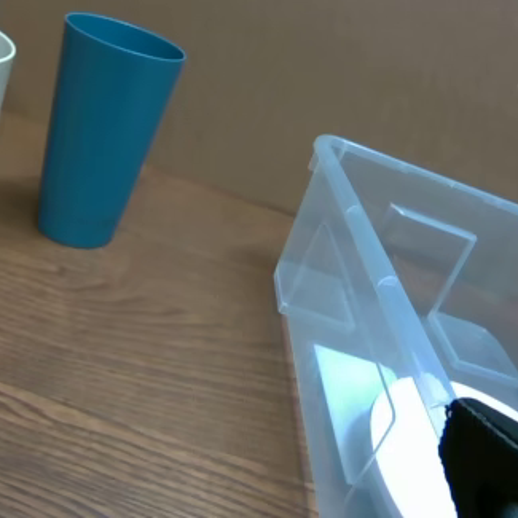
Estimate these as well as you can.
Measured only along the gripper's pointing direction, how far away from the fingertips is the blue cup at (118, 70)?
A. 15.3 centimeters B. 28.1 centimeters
B
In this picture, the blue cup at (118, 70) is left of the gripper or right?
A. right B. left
B
